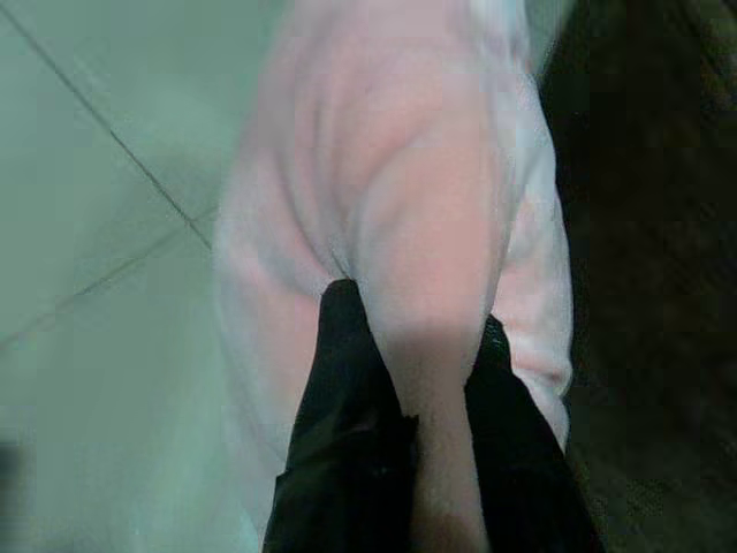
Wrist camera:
the surface at (361, 366) to the surface at (98, 90) straight line: 64.1 centimeters
the surface at (560, 241) to the surface at (367, 258) straight line: 8.0 centimeters
the surface at (428, 127) to the surface at (365, 377) straight line: 4.3 centimeters
depth to the surface at (98, 90): 56.3 centimeters
the surface at (365, 377) depth value: 6.1 centimeters
camera range to the surface at (361, 366): 6.2 centimeters
estimated depth of the surface at (428, 127): 7.8 centimeters
